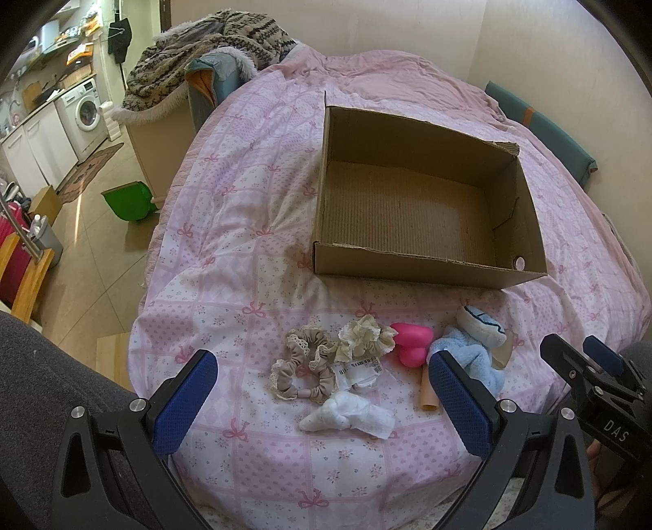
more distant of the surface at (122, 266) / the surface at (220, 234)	the surface at (122, 266)
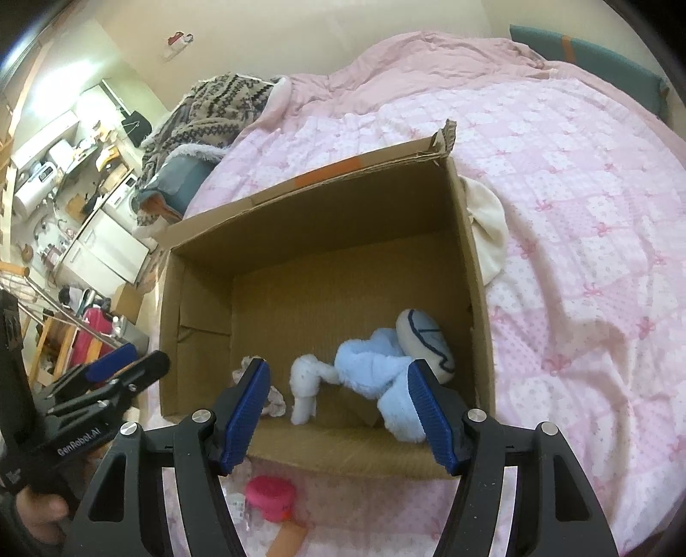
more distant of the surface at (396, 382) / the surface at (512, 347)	the surface at (512, 347)
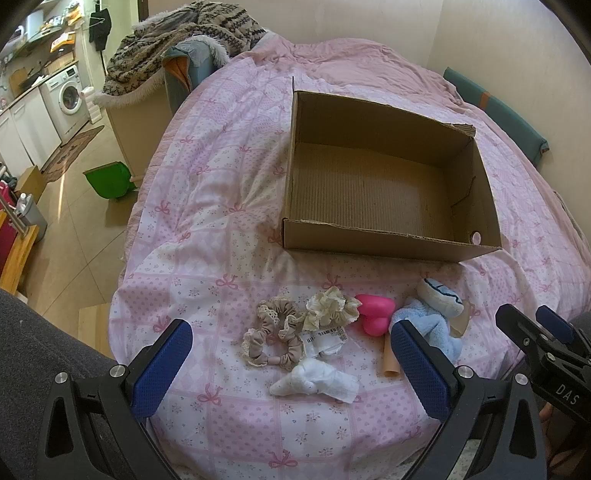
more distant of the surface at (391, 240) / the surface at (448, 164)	the surface at (448, 164)
